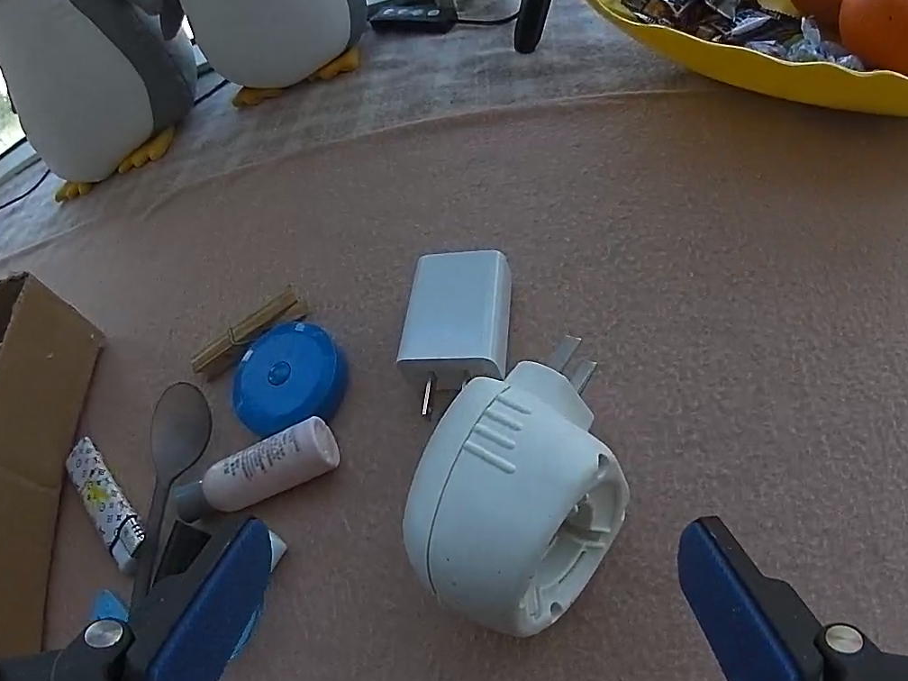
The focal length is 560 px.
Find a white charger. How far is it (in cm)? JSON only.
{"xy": [457, 320], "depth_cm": 18.9}
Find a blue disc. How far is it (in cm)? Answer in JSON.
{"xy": [291, 376], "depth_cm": 20.7}
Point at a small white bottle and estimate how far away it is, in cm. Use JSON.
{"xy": [296, 454], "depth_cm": 18.4}
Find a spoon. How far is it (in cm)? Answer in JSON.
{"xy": [181, 425], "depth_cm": 22.1}
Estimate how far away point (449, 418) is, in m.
0.14
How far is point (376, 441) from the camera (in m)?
0.20
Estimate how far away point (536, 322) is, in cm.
20.7
